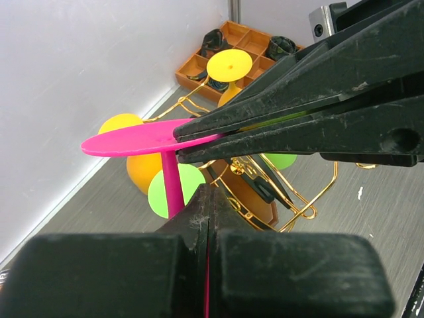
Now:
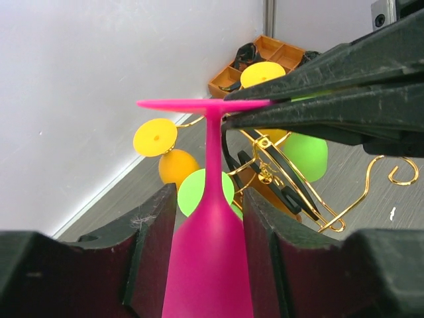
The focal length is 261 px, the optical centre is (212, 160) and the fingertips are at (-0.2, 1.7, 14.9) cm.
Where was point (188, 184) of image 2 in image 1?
[157, 182]
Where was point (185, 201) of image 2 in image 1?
[154, 200]
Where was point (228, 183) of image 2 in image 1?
[198, 177]
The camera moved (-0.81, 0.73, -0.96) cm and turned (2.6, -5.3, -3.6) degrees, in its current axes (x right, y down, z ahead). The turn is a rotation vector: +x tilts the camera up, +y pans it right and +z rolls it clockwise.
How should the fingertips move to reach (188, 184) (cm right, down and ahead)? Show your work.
In image 1: (157, 182)
Lens distortion: small
Without the rotation = (157, 182) rotated by (-2.6, 5.3, 3.6) degrees = (180, 191)
Shift in x = 180 - 188 = -8 px, too small to triangulate
Estimated depth ~ 34.7 cm
Right of the camera = (x - centre x) * depth / focal length = (188 - 212) * 34.7 / 261 = -3.2 cm
Down from the camera = (y - centre y) * depth / focal length = (184 - 160) * 34.7 / 261 = 3.2 cm
From the fingertips = (right, down, depth) - fingertips = (-3.2, 3.2, 34.7) - (-0.2, 1.7, 14.9) = (-3.0, 1.5, 19.8) cm
Is that point where the fingertips would close? no
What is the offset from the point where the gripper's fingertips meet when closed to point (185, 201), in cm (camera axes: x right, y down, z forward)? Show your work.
In image 1: (154, 200)
Lens distortion: small
Without the rotation = (154, 200) rotated by (-2.6, 5.3, 3.6) degrees = (176, 209)
Shift in x = 176 - 185 = -9 px, too small to triangulate
Estimated depth ~ 33.4 cm
Right of the camera = (x - centre x) * depth / focal length = (185 - 212) * 33.4 / 261 = -3.5 cm
Down from the camera = (y - centre y) * depth / focal length = (201 - 160) * 33.4 / 261 = 5.2 cm
From the fingertips = (right, down, depth) - fingertips = (-3.5, 5.2, 33.4) - (-0.2, 1.7, 14.9) = (-3.3, 3.5, 18.5) cm
Is that point where the fingertips would close? no
